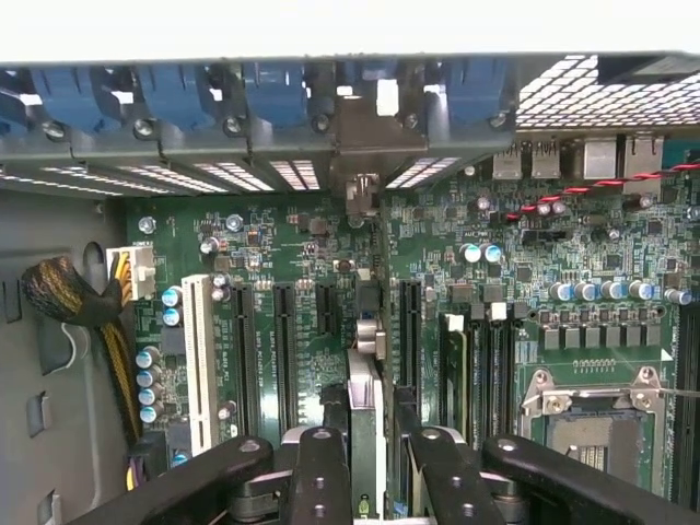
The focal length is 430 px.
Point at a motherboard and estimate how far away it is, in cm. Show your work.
Location: (528, 322)
Edge pixels: (135, 305), (679, 336)
Size in pixels = sqrt((679 - 135)**2 + (336 - 305)**2) = 545 px
True size ~ 27.6 cm
Depth = focal length * true size / size in pixels = 430 * 27.6 / 545 = 21.8 cm
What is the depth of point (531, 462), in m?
0.093
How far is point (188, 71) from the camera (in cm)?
8.2
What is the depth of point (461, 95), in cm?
8.8
